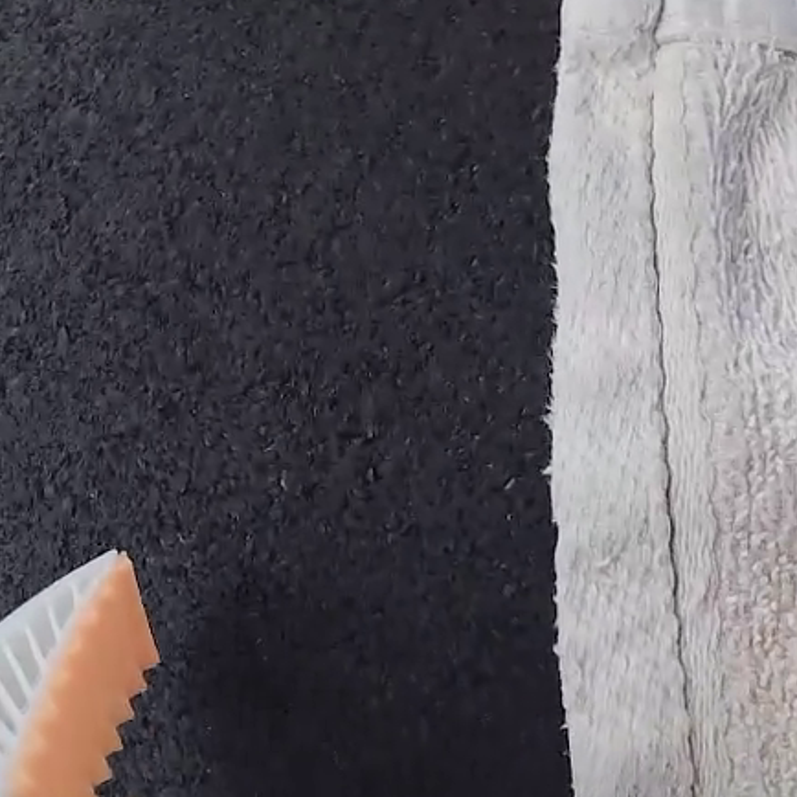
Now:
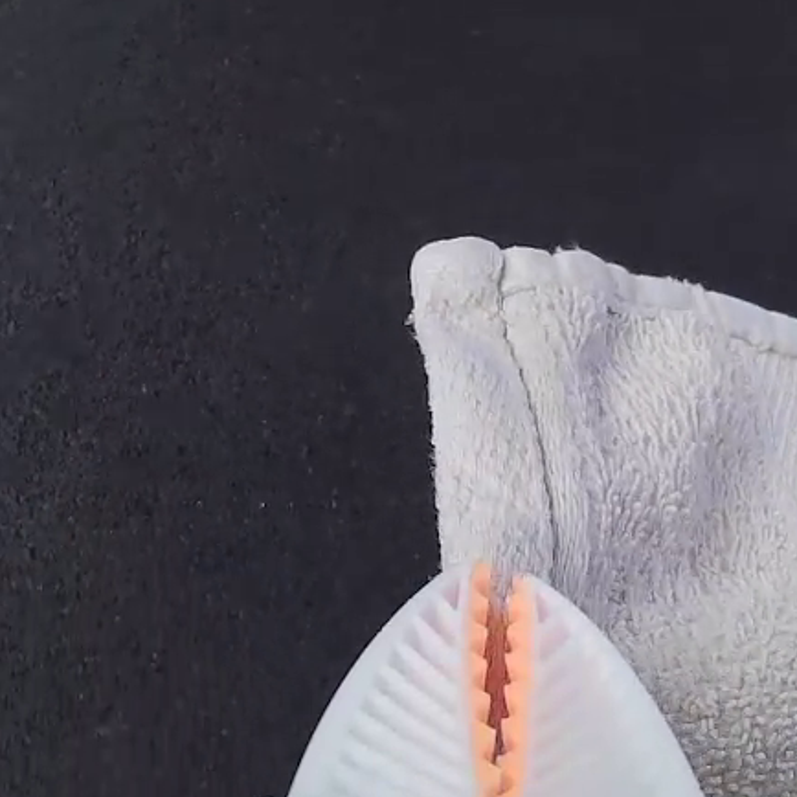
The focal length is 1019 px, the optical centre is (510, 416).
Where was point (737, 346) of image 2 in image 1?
moved
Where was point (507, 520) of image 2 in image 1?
moved
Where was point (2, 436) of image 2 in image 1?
[37, 529]
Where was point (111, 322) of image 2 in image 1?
[235, 346]
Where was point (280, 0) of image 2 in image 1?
out of view
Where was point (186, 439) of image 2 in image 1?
[358, 586]
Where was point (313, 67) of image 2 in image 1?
out of view
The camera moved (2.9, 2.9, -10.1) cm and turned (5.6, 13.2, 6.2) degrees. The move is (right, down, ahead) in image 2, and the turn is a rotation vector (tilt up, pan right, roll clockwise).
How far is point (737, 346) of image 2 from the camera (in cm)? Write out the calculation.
Same point in image 1: it moved, so can't triangulate
Depth by eye ≈ 17.0 cm
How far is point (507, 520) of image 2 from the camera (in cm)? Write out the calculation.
Same point in image 1: it moved, so can't triangulate
Depth by eye ≈ 14.6 cm
